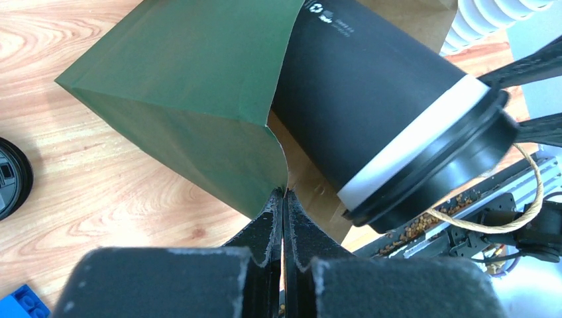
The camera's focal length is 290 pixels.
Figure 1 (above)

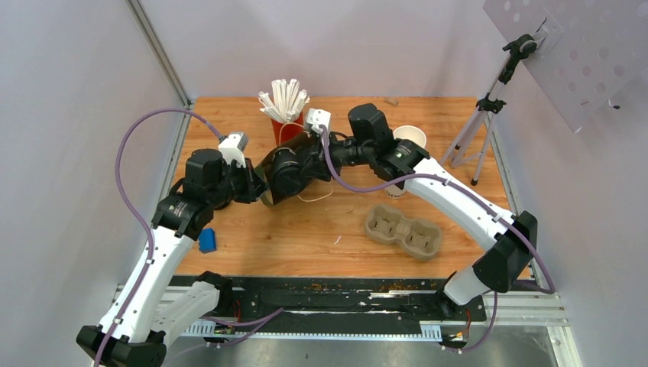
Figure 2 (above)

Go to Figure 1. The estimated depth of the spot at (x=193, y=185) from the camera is 35.6cm.
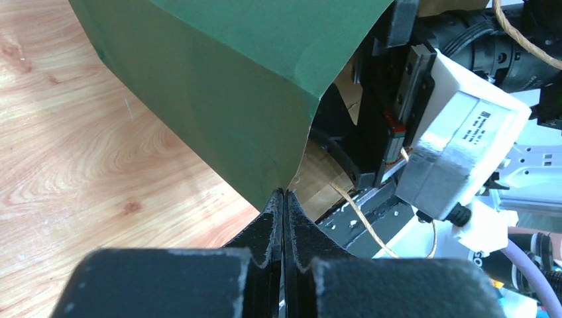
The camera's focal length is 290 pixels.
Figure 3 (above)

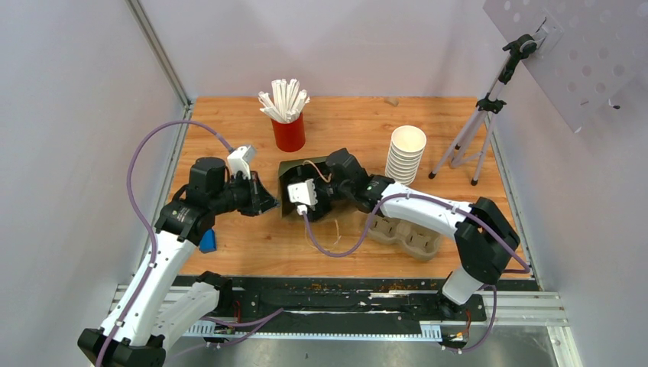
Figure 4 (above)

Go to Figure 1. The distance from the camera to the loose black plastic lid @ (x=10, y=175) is 26.2cm.
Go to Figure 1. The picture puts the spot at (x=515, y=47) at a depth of 65.8cm.
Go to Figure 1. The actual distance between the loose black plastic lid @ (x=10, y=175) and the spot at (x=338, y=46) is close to 31.8cm.
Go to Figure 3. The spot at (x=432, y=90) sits 14.5cm from the camera.
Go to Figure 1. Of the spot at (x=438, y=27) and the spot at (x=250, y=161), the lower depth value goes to the spot at (x=250, y=161).
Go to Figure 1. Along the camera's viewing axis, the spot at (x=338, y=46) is 11.5cm out.
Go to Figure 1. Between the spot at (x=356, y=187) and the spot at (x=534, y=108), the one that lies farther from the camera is the spot at (x=534, y=108).
